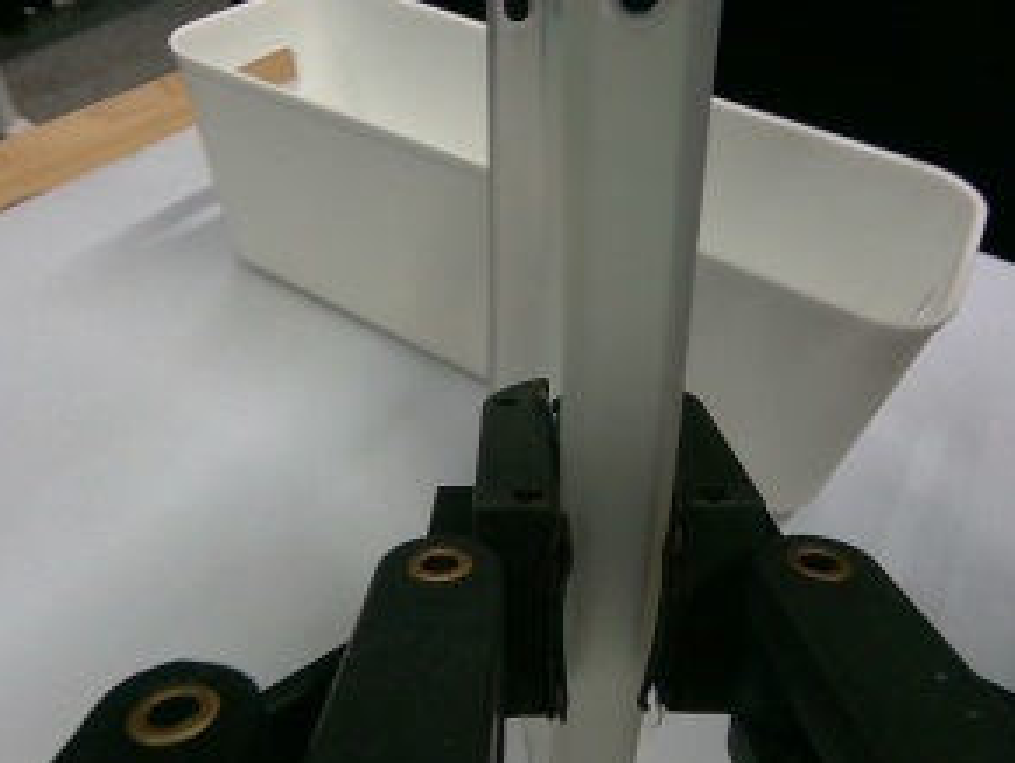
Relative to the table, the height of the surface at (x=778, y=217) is 64 millimetres.
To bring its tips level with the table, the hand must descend 124 millimetres.
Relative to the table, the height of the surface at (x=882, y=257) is 65 millimetres.
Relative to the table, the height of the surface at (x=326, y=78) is 59 millimetres.
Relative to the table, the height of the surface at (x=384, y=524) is 0 millimetres.
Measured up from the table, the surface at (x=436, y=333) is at 18 millimetres.
